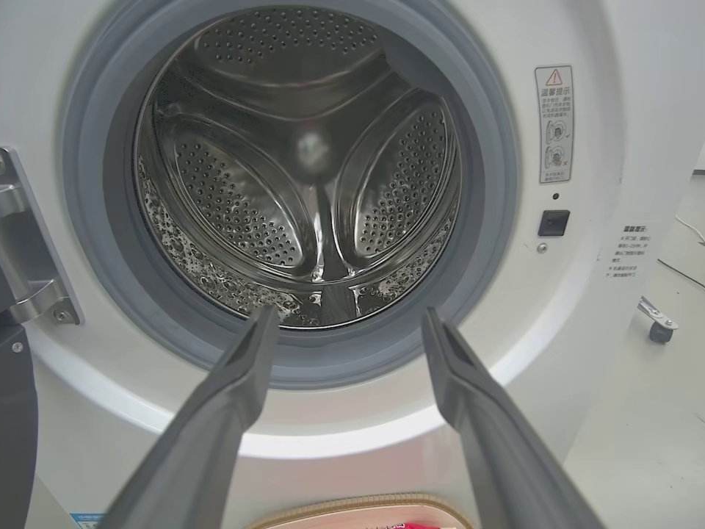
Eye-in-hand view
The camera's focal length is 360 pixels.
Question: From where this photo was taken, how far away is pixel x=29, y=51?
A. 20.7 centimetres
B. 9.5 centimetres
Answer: A. 20.7 centimetres

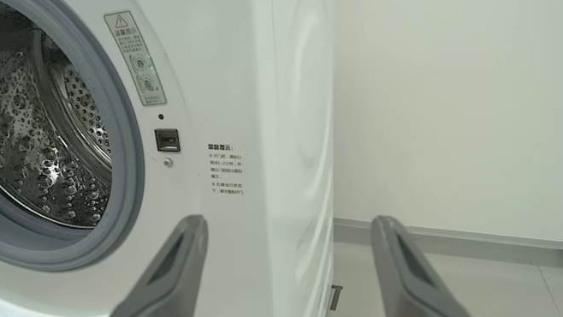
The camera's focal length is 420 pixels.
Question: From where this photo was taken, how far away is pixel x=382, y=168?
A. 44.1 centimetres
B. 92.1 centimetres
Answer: B. 92.1 centimetres

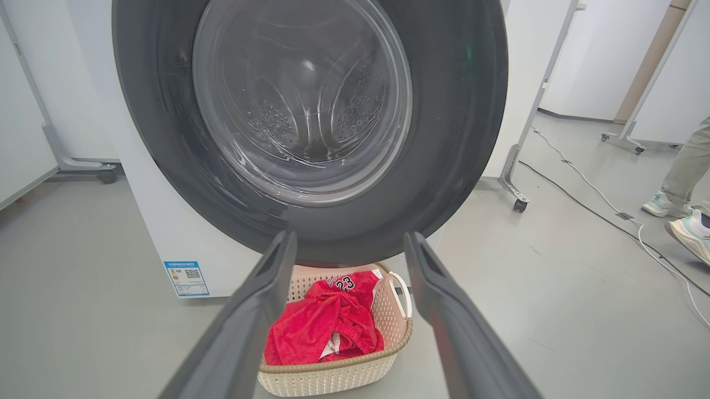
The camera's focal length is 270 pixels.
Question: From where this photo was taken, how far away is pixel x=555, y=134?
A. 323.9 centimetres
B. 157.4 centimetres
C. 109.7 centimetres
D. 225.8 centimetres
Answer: D. 225.8 centimetres

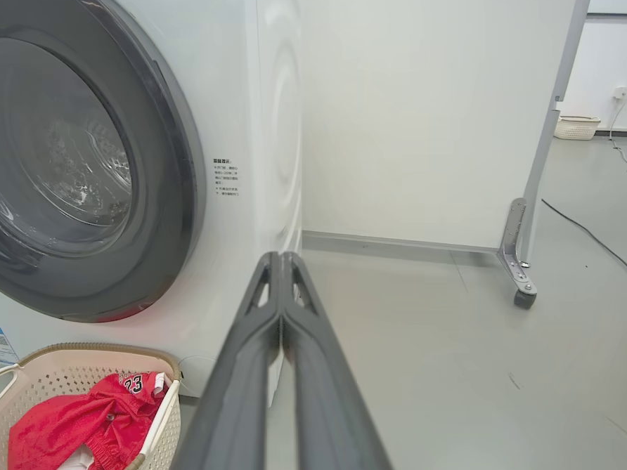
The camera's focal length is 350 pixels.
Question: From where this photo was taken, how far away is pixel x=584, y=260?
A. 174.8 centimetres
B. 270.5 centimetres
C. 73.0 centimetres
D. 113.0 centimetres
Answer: D. 113.0 centimetres

